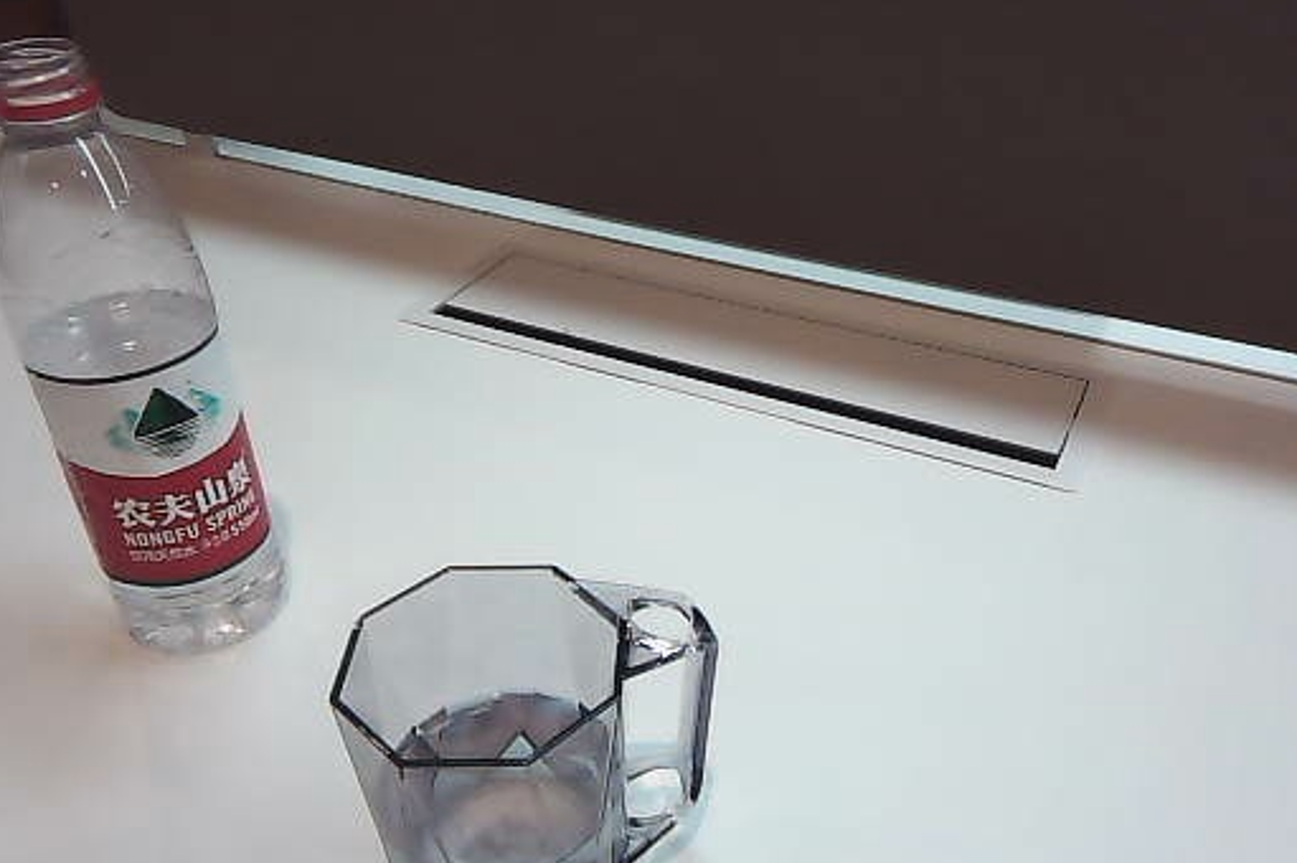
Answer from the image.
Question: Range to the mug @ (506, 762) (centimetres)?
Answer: 28.9 centimetres

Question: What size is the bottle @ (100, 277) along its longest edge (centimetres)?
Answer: 22.8 centimetres

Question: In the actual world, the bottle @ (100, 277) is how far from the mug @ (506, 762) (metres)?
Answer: 0.220 metres

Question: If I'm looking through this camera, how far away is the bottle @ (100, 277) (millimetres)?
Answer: 379 millimetres

